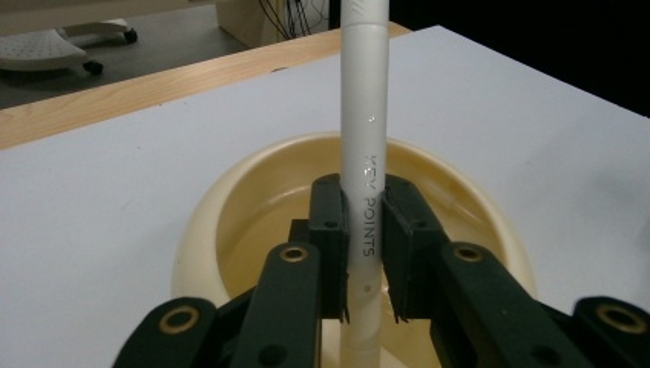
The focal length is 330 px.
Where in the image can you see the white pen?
[364, 154]

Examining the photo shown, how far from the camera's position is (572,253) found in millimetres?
215

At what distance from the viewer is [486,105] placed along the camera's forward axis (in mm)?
340

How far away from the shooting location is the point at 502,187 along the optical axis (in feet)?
0.83

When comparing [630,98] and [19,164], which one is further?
[630,98]

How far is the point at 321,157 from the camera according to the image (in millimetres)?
109

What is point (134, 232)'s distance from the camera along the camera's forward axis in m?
0.20

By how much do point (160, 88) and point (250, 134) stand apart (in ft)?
0.47

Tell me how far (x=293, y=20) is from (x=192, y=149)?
152.8cm

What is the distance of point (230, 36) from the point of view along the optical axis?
176.7cm

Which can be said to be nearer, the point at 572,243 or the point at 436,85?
the point at 572,243

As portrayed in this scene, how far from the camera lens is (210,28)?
5.966 feet

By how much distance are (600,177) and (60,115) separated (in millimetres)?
472

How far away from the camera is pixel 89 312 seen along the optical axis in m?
0.16

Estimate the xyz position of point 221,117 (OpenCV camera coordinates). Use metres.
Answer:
(-0.089, -0.057, 0.285)

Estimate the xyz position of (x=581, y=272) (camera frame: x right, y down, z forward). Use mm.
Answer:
(160, 55, 205)

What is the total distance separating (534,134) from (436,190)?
259mm

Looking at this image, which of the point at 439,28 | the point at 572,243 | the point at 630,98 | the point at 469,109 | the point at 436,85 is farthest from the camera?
the point at 630,98
